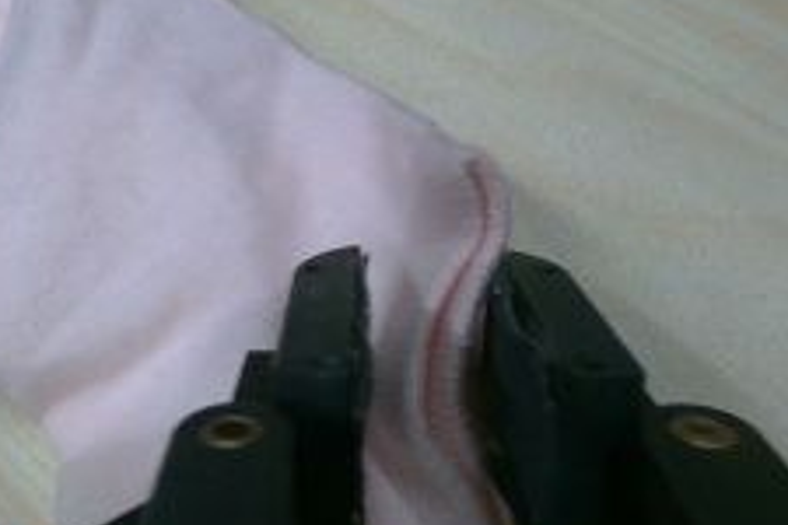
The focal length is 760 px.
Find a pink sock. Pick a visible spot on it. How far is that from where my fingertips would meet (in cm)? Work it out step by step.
Where the fingertips would meet: pixel (419, 309), depth ~ 11.2 cm
Pink sock: pixel (96, 155), depth ~ 11.5 cm
Ahead = object depth - fingertip depth = 11.5 - 11.2 = 0.3 cm
Right of the fingertips ~ -4.8 cm
Down from the fingertips ~ -2.3 cm
Total distance = sqrt(ahead**2 + right**2 + down**2) = sqrt(0.3**2 + (-4.8)**2 + (-2.3)**2) = 5.3 cm
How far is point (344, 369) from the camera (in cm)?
7.4
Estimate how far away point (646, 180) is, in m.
0.12
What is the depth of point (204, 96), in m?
0.12
